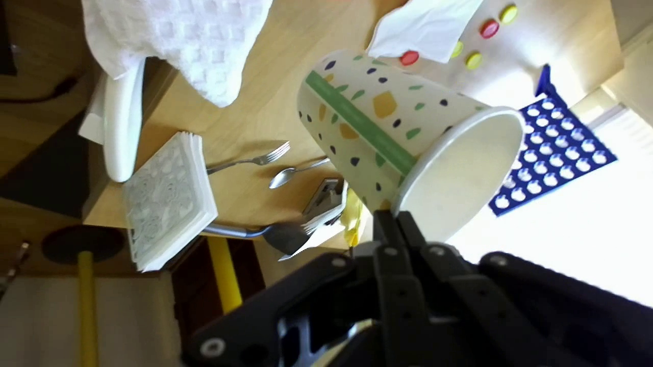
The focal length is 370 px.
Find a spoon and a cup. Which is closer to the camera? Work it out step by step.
Spoon: at (282, 177), depth ≈ 79.1 cm
Cup: at (420, 146), depth ≈ 15.4 cm
Depths: 15.4 < 79.1
Closer: cup
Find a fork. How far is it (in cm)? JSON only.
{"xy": [264, 159], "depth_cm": 73.3}
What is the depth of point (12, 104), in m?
1.21
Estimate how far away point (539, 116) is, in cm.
80.6
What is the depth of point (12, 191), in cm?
146.9
